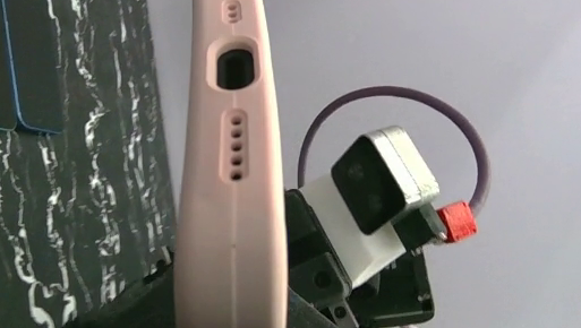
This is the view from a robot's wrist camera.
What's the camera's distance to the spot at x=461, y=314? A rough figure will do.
The depth is 758 millimeters.
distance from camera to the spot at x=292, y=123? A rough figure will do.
That's 772 millimeters.
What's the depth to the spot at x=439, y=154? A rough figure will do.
Roughly 754 millimeters from the viewpoint.
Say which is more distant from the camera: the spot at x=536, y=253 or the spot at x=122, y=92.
The spot at x=536, y=253 lies farther out.
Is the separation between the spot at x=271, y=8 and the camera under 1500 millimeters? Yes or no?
yes
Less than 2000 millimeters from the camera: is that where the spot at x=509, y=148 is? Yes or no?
yes
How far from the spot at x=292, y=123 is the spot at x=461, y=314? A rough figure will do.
Looks like 388 millimeters.
